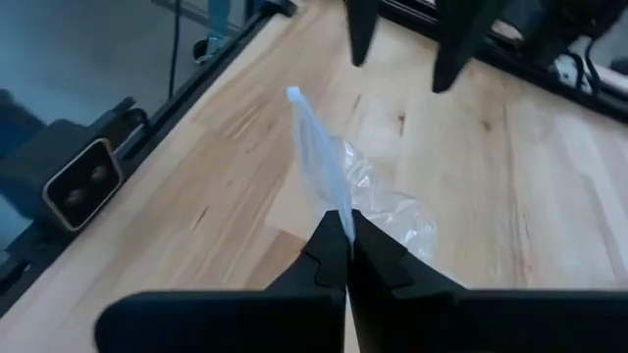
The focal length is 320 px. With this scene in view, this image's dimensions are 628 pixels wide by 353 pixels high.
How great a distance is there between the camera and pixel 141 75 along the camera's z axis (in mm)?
1297

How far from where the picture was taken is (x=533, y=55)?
1.486ft

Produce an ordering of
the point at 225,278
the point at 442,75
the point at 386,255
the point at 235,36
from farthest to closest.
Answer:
the point at 235,36 → the point at 225,278 → the point at 442,75 → the point at 386,255

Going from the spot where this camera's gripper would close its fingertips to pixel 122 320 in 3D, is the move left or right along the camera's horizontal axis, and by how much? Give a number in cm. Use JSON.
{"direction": "left", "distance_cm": 3.1}

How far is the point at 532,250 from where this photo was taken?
278mm

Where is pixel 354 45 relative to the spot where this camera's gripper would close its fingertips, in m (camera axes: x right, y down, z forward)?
(0.009, -0.078, 0.036)

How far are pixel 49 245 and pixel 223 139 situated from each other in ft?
0.427

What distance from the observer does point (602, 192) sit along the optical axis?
35.7 centimetres

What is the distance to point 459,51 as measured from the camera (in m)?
0.146

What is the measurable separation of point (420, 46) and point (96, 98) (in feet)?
3.949

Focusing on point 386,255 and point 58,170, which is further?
point 58,170

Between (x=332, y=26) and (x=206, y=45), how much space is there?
106.3cm

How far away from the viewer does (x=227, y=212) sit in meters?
0.223

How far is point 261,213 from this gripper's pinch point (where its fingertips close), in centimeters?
12.9

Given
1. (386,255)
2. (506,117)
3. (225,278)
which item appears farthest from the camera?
(506,117)

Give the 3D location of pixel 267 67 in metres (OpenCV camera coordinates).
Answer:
(-0.047, -0.111, 0.328)

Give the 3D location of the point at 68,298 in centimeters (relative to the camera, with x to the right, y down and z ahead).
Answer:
(-13.1, 6.6, 16.9)

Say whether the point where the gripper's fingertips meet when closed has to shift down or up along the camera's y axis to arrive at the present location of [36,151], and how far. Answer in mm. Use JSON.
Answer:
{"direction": "up", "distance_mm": 30}

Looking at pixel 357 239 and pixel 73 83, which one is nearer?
pixel 357 239

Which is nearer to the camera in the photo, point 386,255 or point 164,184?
point 386,255

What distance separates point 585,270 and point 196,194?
0.338 meters

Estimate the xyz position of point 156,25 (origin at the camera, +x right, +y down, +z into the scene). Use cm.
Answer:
(-74.2, -71.3, 150.0)

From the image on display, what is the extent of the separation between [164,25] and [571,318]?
70.96 inches

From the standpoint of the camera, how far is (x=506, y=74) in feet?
1.532

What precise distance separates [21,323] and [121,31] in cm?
161.2

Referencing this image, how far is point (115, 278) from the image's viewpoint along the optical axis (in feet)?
0.590

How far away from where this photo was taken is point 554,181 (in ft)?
1.135
